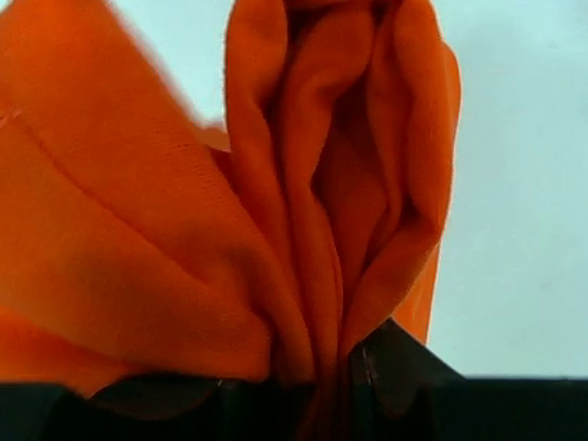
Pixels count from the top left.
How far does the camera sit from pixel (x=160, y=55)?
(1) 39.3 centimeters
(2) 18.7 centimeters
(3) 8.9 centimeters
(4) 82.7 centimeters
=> (1)
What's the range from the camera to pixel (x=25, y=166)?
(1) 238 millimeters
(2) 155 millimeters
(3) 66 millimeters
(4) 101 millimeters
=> (4)
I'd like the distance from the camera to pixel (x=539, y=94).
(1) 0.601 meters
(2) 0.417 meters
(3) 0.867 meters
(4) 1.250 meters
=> (2)
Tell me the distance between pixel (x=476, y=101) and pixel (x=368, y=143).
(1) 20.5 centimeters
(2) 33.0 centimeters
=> (2)
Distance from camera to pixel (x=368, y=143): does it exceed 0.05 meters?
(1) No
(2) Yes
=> (2)
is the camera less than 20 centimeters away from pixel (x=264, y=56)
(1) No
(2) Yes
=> (2)
